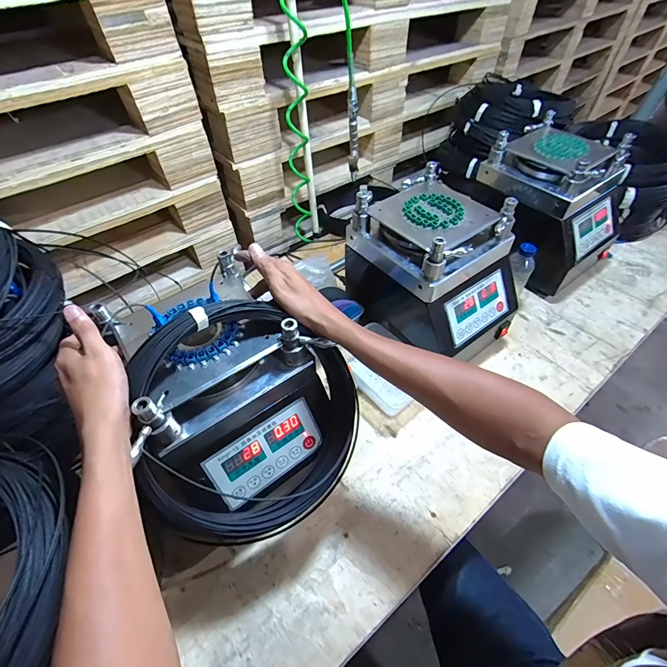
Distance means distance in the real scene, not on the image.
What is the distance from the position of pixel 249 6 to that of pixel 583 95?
2.287 metres

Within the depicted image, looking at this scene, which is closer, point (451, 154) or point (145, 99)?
point (145, 99)

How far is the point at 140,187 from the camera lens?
85.0 centimetres

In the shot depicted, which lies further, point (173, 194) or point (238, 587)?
point (173, 194)

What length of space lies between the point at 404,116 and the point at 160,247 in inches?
33.67

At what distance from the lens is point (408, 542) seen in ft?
1.756

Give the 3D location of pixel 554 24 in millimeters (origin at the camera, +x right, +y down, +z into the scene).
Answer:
(928, -1299, 1483)

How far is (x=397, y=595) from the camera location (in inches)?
19.46

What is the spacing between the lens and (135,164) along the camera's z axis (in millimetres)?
879

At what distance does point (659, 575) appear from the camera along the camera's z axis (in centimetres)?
22.4

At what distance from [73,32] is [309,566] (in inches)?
52.58

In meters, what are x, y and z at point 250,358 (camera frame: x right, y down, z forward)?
(-0.100, 0.030, 0.426)

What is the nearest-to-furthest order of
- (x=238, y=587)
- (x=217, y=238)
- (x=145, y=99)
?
(x=238, y=587) < (x=145, y=99) < (x=217, y=238)

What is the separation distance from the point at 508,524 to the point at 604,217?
44.49 inches

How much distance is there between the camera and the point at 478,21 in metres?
1.168

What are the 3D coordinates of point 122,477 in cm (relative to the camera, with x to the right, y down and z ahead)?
(-18.3, 12.5, 30.6)

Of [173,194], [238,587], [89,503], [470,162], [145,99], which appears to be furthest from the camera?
[470,162]

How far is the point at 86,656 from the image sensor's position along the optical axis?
0.715ft

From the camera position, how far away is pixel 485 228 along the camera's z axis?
0.621 meters

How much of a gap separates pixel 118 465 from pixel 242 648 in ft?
1.112

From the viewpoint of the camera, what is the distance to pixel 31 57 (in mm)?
893

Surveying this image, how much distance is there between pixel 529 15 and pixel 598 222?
94.9 centimetres

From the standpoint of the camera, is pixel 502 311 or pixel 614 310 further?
pixel 614 310
